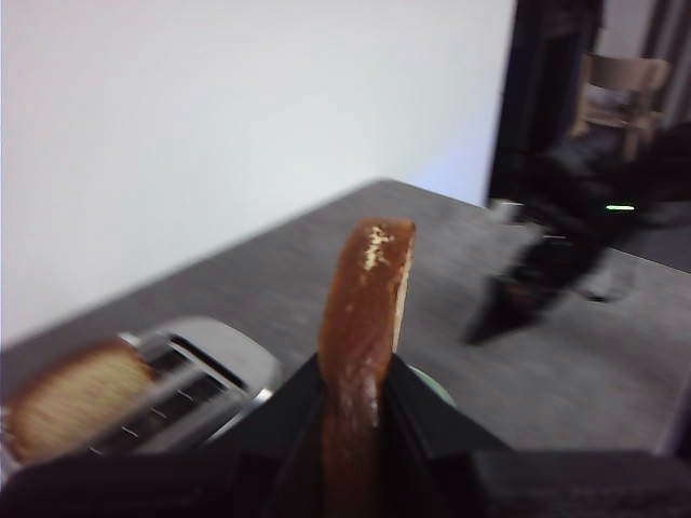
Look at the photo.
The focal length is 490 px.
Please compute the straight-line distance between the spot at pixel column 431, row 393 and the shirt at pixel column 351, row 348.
not in view
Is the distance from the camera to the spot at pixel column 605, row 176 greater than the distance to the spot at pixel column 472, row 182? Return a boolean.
false
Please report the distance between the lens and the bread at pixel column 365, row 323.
10.3cm
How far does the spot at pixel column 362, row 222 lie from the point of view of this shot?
11.8cm
